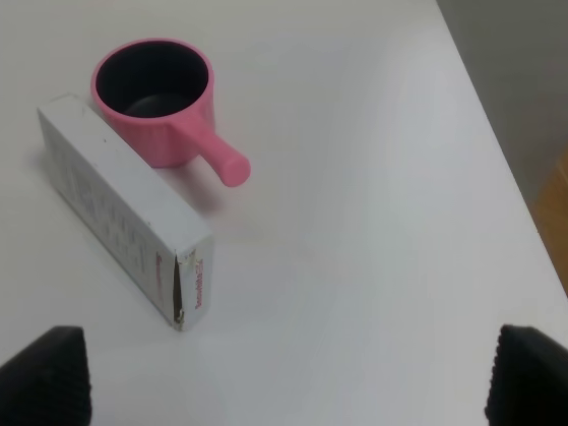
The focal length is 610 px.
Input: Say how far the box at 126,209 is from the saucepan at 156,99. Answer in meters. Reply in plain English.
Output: The distance of the box at 126,209 from the saucepan at 156,99 is about 0.183 m.
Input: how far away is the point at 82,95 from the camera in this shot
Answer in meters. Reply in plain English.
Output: The z-distance from the camera to the point at 82,95 is 0.508 m.
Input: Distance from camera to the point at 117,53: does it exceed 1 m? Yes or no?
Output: no
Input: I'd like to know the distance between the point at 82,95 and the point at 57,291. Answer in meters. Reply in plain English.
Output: The vector from the point at 82,95 to the point at 57,291 has a length of 0.186 m.
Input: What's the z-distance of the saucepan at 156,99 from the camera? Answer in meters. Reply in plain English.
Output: The z-distance from the camera to the saucepan at 156,99 is 0.502 m.
